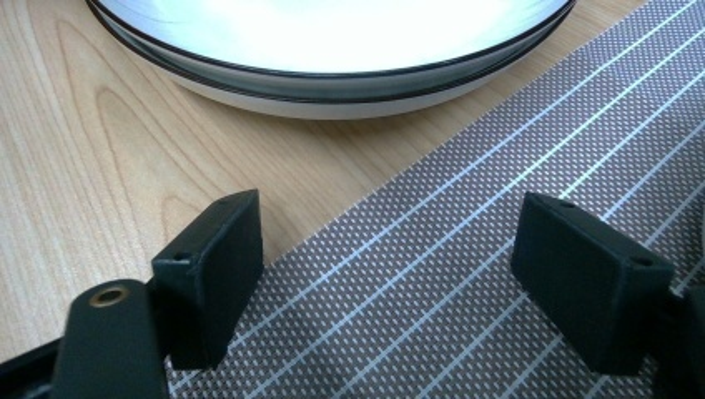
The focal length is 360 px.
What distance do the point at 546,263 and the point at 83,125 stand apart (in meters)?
0.151

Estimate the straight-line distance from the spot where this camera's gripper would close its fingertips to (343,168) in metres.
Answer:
0.021

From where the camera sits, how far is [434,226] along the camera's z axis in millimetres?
109

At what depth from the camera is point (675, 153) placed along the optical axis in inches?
4.83

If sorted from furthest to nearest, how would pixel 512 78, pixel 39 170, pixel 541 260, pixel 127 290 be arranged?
1. pixel 512 78
2. pixel 39 170
3. pixel 541 260
4. pixel 127 290

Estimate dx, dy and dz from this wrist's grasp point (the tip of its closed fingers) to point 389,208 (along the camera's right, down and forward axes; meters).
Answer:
(0.003, -0.003, 0.000)

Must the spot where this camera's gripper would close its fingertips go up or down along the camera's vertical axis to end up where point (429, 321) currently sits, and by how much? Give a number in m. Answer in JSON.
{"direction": "down", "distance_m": 0.026}

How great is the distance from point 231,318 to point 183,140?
0.077 meters

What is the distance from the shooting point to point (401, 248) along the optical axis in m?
0.106

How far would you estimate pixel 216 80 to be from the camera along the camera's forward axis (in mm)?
93

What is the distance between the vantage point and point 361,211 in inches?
4.39

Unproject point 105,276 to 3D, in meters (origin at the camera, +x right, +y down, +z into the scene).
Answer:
(-0.069, 0.022, 0.101)

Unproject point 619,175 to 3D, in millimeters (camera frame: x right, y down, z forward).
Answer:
(88, -8, 119)

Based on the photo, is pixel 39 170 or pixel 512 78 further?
pixel 512 78

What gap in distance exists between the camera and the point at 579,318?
0.066m

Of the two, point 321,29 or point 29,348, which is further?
point 321,29

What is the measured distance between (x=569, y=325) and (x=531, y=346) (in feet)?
0.094

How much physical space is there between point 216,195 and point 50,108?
0.076 meters

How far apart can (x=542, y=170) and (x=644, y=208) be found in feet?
0.105

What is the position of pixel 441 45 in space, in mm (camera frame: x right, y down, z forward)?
(31, -52, 123)

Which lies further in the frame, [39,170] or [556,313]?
[39,170]

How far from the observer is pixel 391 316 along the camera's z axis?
3.79 inches

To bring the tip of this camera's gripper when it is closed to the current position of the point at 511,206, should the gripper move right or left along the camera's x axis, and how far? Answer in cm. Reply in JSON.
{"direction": "right", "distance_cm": 4.1}

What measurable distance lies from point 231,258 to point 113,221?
6.3 cm

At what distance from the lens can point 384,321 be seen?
0.314 feet

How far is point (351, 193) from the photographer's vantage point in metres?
0.115

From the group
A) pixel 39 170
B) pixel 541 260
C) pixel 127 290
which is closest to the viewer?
pixel 127 290
